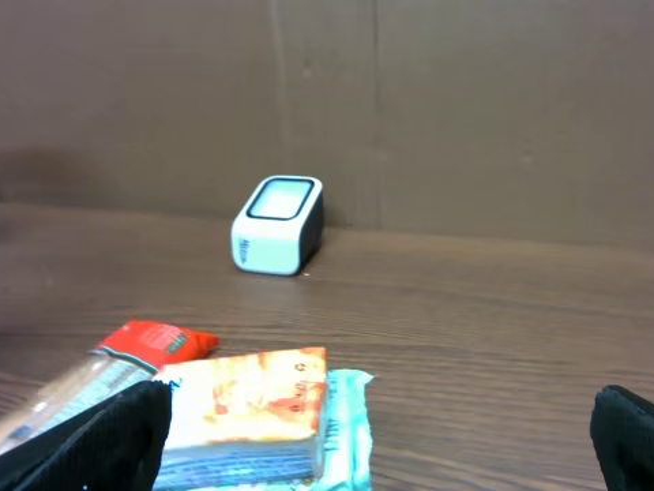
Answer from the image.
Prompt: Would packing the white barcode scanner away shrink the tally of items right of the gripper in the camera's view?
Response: No

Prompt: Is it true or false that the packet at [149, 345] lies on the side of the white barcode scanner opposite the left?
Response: False

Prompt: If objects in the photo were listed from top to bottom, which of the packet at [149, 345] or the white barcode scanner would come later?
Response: The packet

